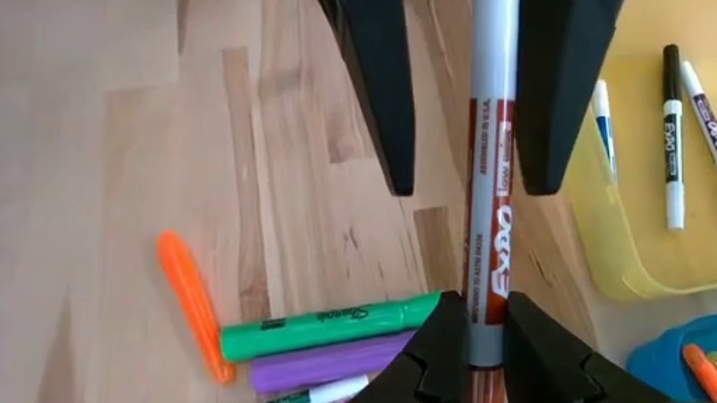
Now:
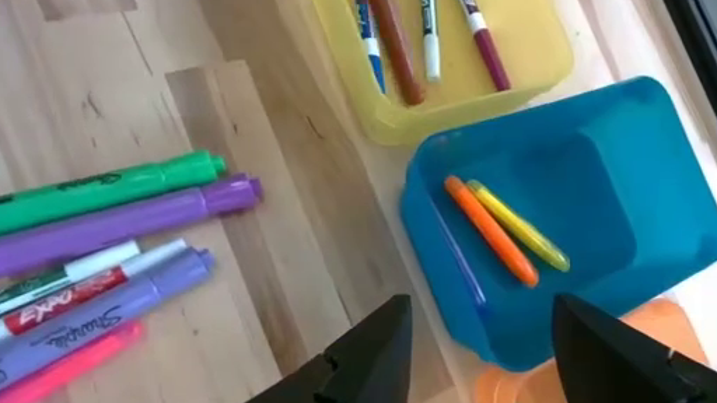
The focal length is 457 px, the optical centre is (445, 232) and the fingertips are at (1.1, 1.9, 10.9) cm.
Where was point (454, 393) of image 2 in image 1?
out of view
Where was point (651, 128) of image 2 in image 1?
out of view
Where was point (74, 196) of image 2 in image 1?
[329, 327]
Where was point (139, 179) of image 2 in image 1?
[382, 317]
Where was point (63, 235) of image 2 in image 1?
[314, 362]
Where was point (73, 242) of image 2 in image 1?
[321, 370]
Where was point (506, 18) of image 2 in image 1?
out of view
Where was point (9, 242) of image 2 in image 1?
[271, 363]
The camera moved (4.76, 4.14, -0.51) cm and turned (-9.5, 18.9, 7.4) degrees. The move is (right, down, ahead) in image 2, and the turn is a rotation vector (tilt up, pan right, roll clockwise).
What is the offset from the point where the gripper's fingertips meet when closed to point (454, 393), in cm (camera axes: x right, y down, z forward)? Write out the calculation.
Same point in image 1: out of view, so can't triangulate
Depth ≈ 27.6 cm
Right of the camera = (x − centre x) × depth / focal length = (454 − 445) × 27.6 / 457 = 0.5 cm
Down from the camera = (y − centre y) × depth / focal length = (393 − 232) × 27.6 / 457 = 9.7 cm
From the fingertips = (right, down, depth) − fingertips = (0.5, 9.7, 27.6) − (1.1, 1.9, 10.9) = (-0.6, 7.8, 16.7) cm
Between the fingers? no
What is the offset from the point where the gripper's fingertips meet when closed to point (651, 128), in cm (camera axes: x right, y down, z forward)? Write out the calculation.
Same point in image 1: out of view, so can't triangulate
Depth ≈ 30.7 cm
Right of the camera ≈ 14.0 cm
Down from the camera ≈ -7.1 cm
From the fingertips = (right, down, depth) − fingertips = (14.0, -7.1, 30.7) − (1.1, 1.9, 10.9) = (12.9, -9.0, 19.8) cm
Between the fingers? no
